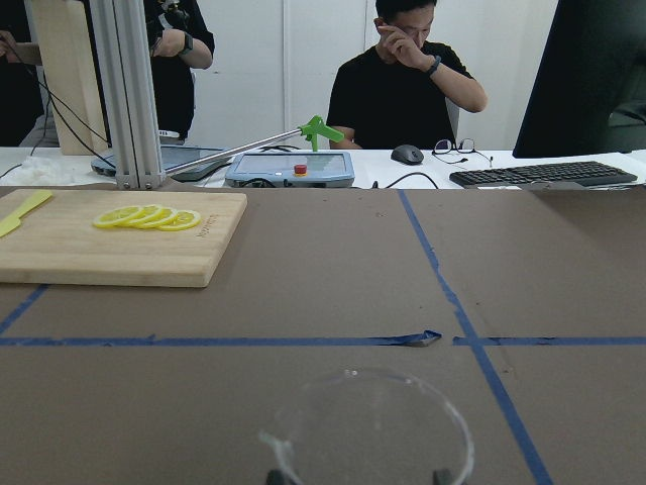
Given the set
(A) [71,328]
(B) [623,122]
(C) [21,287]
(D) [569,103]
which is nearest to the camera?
(A) [71,328]

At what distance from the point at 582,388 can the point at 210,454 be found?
0.263 m

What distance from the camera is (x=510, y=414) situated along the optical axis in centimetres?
31.4

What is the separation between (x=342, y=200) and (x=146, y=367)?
407 mm

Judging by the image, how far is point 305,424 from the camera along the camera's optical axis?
11.88 inches

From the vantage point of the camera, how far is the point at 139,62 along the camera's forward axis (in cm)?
63.3

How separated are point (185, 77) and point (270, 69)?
34.58 inches

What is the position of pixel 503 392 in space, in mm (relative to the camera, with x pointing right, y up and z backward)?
(128, -108, -333)

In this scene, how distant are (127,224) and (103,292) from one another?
115mm

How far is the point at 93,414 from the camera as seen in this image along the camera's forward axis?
308 millimetres

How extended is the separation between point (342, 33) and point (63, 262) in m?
2.237

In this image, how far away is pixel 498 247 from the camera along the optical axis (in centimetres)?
55.4

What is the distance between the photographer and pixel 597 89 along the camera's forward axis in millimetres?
771

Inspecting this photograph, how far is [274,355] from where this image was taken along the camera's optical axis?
367 mm

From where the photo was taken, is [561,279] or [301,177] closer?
[561,279]

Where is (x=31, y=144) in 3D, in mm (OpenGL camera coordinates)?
(-895, 294, -1425)

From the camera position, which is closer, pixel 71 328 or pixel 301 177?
pixel 71 328

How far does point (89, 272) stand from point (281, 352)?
8.56 inches

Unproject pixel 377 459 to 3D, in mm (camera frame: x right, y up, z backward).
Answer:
(31, -130, -277)

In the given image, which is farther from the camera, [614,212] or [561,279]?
[614,212]

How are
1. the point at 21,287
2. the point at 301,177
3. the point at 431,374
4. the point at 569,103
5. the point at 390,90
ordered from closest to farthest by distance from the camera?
the point at 431,374 → the point at 21,287 → the point at 569,103 → the point at 301,177 → the point at 390,90

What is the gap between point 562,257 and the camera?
534mm

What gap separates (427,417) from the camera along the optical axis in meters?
0.309
